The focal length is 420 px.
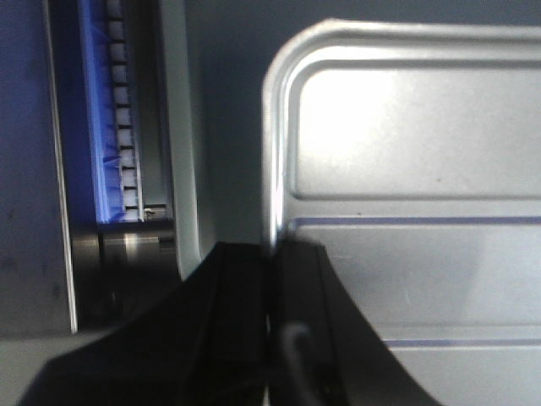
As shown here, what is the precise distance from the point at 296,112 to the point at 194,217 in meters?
0.106

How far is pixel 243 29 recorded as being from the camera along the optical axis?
0.811 ft

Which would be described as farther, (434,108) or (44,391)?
(434,108)

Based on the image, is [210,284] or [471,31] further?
[471,31]

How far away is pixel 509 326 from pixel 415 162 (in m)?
0.066

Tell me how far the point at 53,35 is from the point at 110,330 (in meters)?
0.160

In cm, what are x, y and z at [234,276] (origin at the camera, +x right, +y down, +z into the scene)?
(-0.6, 2.1, 9.7)

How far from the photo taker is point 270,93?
0.113 metres

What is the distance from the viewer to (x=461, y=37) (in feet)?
0.368

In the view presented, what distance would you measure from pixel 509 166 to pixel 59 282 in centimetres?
21.1

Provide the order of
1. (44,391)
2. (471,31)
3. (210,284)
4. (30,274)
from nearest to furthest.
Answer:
(44,391) < (210,284) < (471,31) < (30,274)

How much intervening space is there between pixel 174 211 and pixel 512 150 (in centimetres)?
14.3

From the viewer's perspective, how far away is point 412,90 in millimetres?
118

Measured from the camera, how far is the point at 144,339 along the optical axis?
0.067m

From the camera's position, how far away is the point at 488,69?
4.61 inches

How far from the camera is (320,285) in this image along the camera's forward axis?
93mm

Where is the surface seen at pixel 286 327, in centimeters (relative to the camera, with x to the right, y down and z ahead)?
(0.5, 2.7, 7.8)

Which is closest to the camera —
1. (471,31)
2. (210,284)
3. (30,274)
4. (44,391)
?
(44,391)

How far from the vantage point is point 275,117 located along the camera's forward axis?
0.114 meters

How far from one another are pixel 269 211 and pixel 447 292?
0.214 ft

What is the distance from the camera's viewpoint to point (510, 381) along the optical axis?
0.140 metres

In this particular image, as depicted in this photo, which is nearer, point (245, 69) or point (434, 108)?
point (434, 108)

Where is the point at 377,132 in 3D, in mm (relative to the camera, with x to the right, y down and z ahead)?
(34, -15, 120)
